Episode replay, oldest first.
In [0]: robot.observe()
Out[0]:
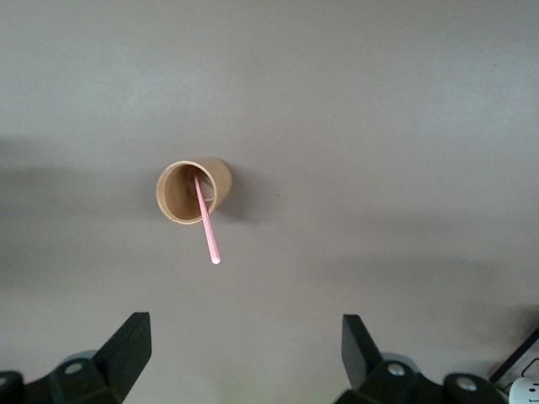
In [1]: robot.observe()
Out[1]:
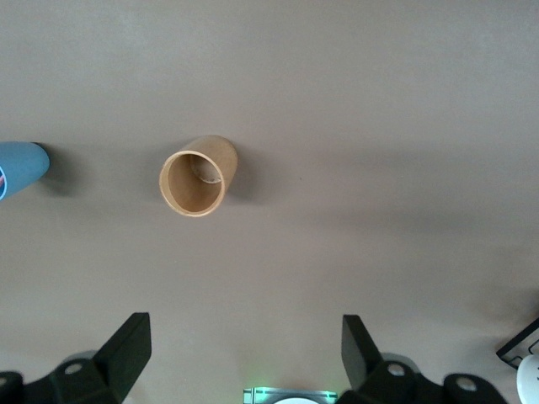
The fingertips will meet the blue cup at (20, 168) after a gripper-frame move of 329 mm to the left, 74 mm up and 290 mm forward.
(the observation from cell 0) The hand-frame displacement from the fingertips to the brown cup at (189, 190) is 117 mm to the left, 38 mm up and 365 mm forward.
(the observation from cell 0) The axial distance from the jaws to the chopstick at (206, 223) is 241 mm.
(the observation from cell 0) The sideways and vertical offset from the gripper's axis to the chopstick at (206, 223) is 67 mm to the left and 7 mm up.
